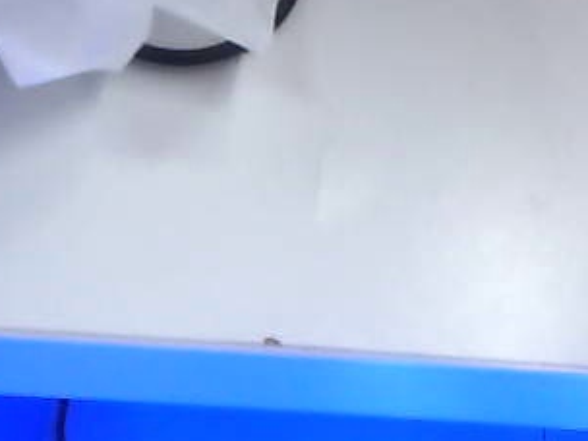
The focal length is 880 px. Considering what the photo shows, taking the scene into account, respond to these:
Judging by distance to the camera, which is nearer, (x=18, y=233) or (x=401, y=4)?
(x=18, y=233)

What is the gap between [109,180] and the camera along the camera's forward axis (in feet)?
0.634

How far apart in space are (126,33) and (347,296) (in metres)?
0.070

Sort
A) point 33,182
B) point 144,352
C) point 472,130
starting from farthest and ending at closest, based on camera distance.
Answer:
point 472,130, point 33,182, point 144,352

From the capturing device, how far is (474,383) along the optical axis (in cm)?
17.6

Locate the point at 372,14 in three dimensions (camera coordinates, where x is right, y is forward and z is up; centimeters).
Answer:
(2.1, 23.9, 5.6)

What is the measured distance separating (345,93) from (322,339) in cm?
7.1

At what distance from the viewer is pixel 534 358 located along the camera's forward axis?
17.7 centimetres

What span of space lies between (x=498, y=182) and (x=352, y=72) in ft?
0.154

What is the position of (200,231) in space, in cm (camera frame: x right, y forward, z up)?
(-2.0, 18.8, -0.2)

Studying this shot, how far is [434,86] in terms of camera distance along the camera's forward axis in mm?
224

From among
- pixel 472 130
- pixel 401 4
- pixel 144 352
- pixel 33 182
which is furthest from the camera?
pixel 401 4

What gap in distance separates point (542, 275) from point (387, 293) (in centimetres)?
3.5

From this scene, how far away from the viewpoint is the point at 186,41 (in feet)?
0.711

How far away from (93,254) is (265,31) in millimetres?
68

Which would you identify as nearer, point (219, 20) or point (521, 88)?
point (219, 20)

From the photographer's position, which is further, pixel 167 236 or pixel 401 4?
pixel 401 4

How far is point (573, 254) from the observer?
19.5cm

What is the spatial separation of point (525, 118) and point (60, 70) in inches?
4.49

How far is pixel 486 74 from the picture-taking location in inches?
9.01

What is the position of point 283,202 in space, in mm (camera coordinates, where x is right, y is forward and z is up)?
(-2, 195, 4)

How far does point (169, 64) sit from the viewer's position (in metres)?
0.217

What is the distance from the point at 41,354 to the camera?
167 mm
